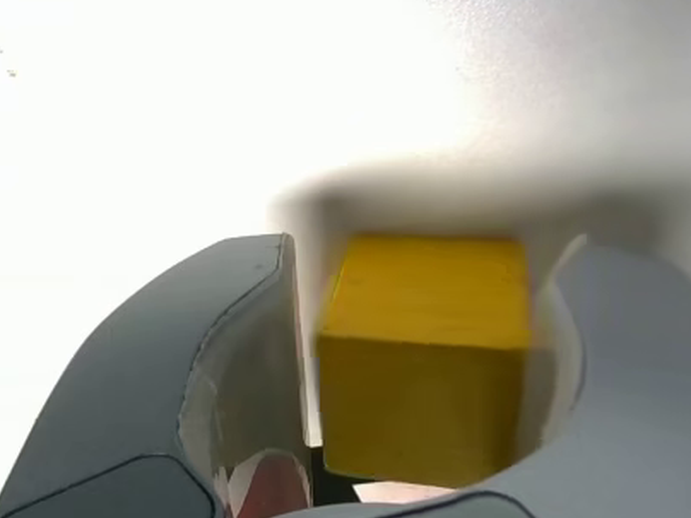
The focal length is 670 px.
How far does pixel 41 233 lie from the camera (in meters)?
0.179

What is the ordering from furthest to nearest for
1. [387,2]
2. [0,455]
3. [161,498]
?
[0,455]
[387,2]
[161,498]

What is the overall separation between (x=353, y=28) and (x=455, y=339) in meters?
0.067

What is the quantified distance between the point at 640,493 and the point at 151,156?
132 mm

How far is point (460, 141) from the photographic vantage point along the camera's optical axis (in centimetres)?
14.7

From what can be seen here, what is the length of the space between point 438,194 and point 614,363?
79 mm

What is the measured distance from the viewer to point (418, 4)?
13.4 centimetres

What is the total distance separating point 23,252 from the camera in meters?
0.184

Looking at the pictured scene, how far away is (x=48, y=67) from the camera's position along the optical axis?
15.3cm

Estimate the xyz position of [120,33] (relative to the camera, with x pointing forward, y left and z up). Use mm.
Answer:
(146, 50, 50)

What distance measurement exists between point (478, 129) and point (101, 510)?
108 mm

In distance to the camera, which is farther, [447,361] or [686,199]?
[686,199]

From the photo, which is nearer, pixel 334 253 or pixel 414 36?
pixel 414 36

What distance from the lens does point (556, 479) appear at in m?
0.065

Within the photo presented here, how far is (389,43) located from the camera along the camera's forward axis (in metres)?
0.138

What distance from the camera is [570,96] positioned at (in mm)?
138

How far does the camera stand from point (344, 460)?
12.7cm

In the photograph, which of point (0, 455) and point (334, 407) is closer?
point (334, 407)

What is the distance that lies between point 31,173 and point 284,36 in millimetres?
78

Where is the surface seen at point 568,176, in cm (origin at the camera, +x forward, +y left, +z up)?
(14.7, -4.7, 1.7)

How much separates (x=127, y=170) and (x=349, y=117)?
58 millimetres

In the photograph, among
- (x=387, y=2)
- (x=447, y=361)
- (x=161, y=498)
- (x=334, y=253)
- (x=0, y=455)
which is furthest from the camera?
(x=0, y=455)

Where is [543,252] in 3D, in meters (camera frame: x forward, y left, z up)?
(0.157, -0.045, 0.001)
